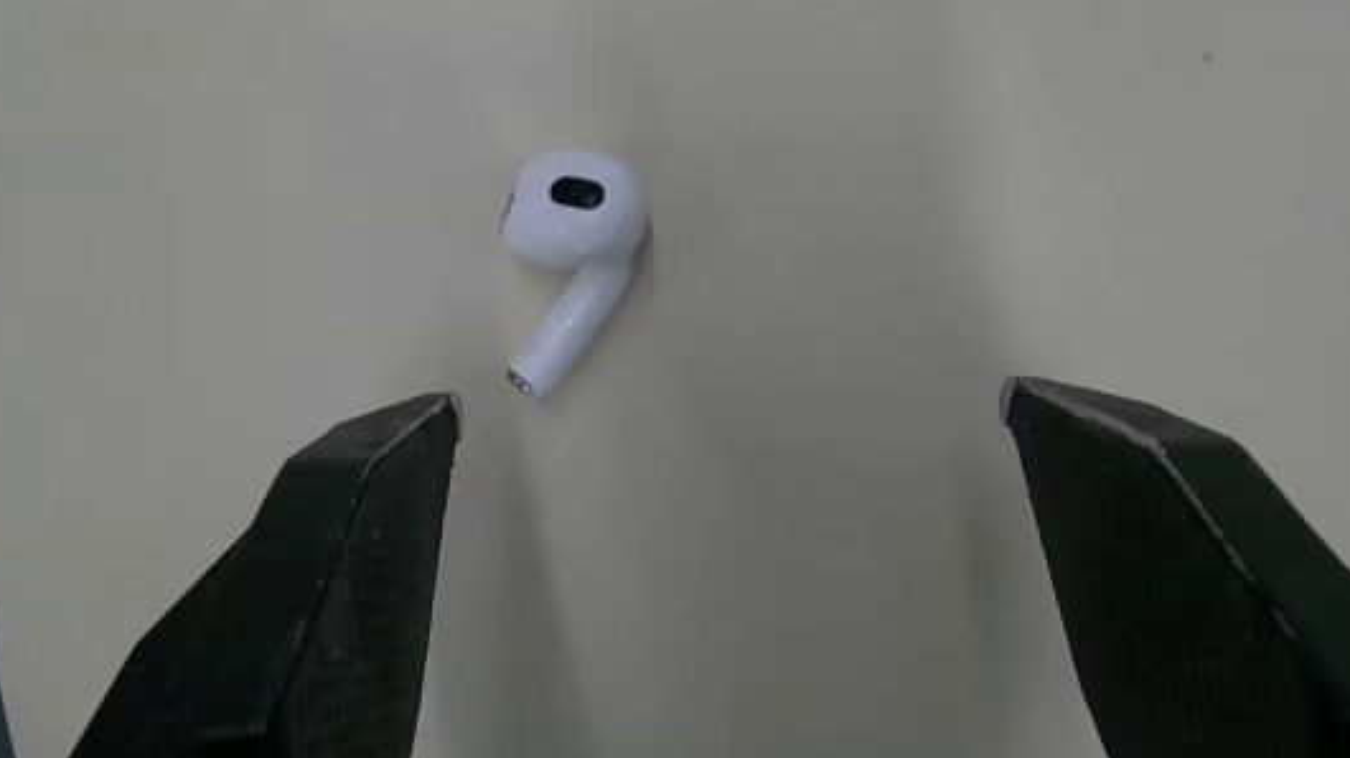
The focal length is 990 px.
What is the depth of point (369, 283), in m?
0.12
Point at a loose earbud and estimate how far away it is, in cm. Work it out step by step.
Position in the image: (568, 227)
Endpoints: (521, 387), (598, 155)
Size in the image = sqrt((598 - 521)^2 + (387 - 155)^2) = 244 px
True size ≈ 3.0 cm
Distance from the camera = focal length * true size / size in the image = 990 * 3.0 / 244 = 12.2 cm
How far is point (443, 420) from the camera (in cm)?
10.8
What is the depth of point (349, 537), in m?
0.07
